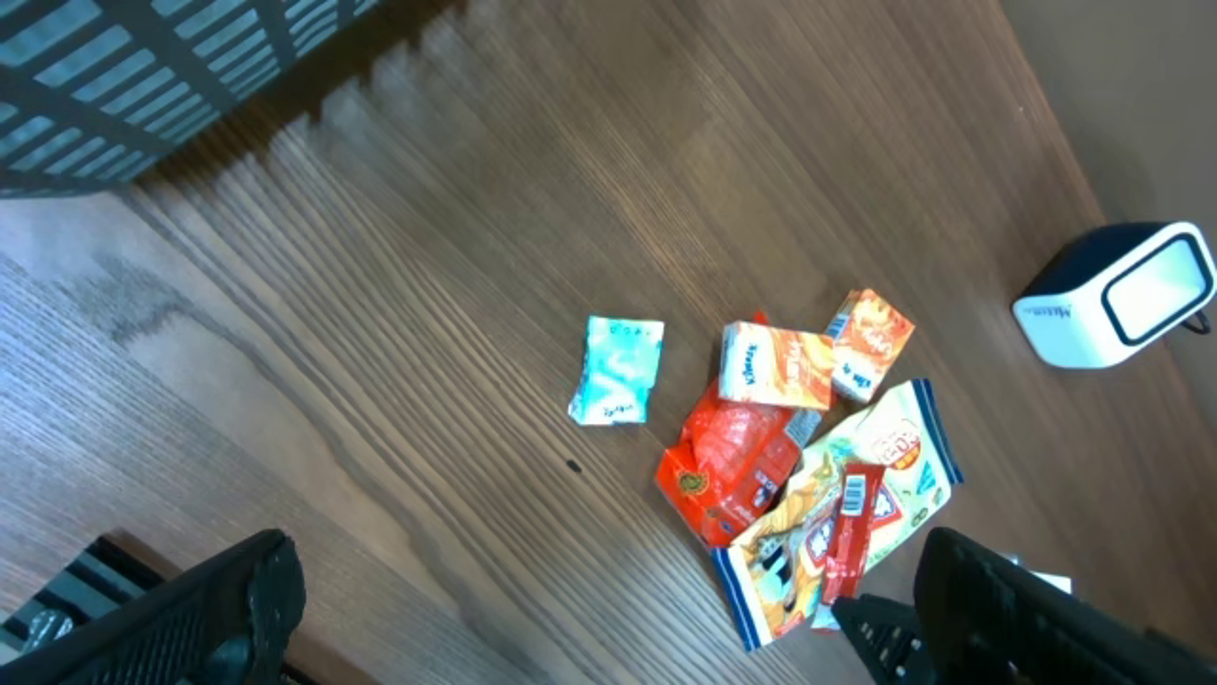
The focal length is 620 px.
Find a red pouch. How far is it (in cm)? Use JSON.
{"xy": [733, 457], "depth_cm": 43.2}
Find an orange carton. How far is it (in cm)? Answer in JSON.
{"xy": [868, 330], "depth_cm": 46.8}
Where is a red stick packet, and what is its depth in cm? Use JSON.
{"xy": [864, 474], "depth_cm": 47.2}
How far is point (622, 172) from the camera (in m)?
0.420
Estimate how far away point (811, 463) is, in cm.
46.6
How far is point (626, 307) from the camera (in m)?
0.431
